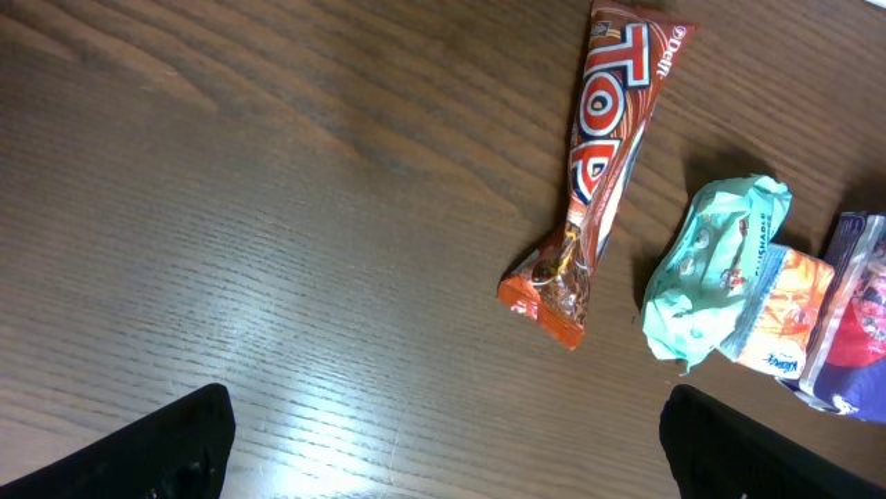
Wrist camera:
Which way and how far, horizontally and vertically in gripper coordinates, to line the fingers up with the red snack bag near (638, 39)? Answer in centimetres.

You'd move 9.0 centimeters right and 6.9 centimeters up.

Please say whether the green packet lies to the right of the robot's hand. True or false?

True

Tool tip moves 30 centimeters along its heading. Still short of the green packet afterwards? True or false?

False

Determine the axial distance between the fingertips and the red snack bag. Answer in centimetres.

About 16.1 centimeters, forward only.

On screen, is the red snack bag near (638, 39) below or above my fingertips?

In the image, the red snack bag near (638, 39) is above the fingertips.

